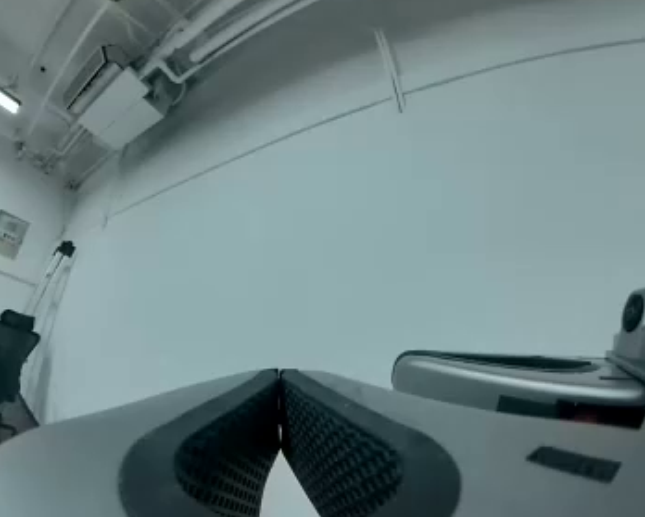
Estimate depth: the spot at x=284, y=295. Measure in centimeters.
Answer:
Around 105.2 centimeters
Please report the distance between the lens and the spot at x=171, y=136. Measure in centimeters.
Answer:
Around 210.7 centimeters
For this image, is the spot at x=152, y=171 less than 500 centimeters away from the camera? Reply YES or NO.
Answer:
YES
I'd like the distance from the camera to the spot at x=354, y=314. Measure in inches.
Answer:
Around 35.7 inches
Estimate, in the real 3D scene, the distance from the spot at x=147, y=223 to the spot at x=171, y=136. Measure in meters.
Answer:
Around 0.923 meters
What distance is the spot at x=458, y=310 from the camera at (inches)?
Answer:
Around 30.6 inches
